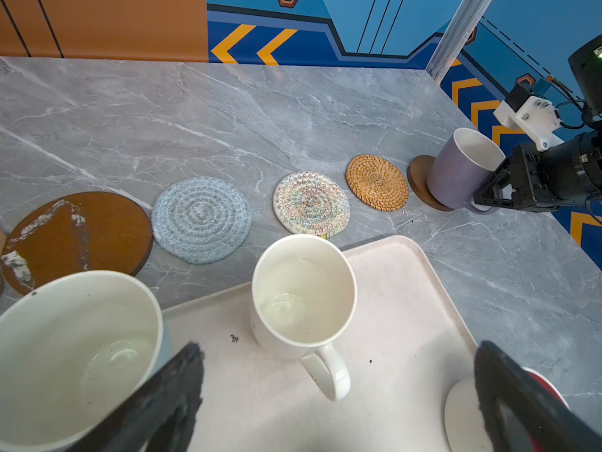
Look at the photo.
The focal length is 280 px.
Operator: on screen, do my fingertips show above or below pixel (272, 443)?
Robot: above
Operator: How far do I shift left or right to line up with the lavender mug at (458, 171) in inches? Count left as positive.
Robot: -7
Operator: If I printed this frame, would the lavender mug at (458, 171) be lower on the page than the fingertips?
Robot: no
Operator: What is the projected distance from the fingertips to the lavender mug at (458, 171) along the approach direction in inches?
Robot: 12
